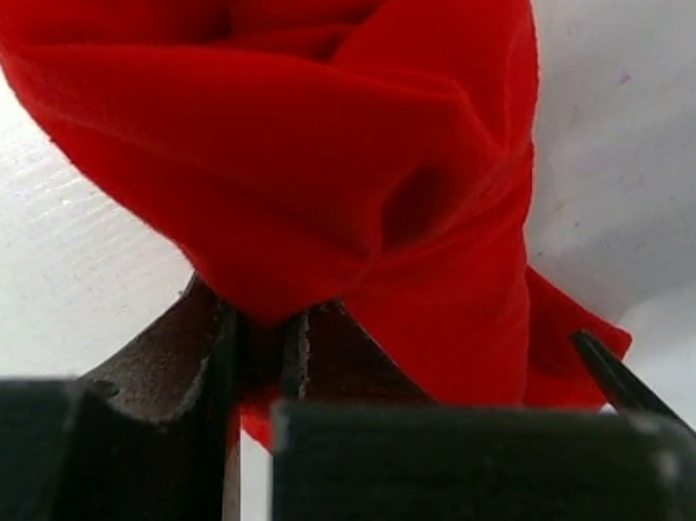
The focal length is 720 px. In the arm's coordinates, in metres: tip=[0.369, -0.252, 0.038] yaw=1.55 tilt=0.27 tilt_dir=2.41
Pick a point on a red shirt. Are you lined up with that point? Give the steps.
Red shirt: pixel (272, 97)
Where the gripper would land: (262, 177)
Offset right in the image ≈ -0.003 m
Offset up in the image ≈ 0.055 m
Image right, in the arm's axes = (cos(yaw), sin(yaw)) = (cos(1.55), sin(1.55)) = (0.021, 1.000)
Image up, in the arm's axes = (-sin(yaw), cos(yaw)) = (-1.000, 0.021)
Move = offset right * image right + offset up * image up = -0.003 * (0.021, 1.000) + 0.055 * (-1.000, 0.021) = (-0.055, -0.002) m
Goal = tip + move = (0.369, -0.252) + (-0.055, -0.002) = (0.314, -0.254) m
Length of the move = sqrt((-0.055)^2 + (-0.002)^2) = 0.055 m
Lined up (within 0.02 m)? 0.055 >= 0.02, so no
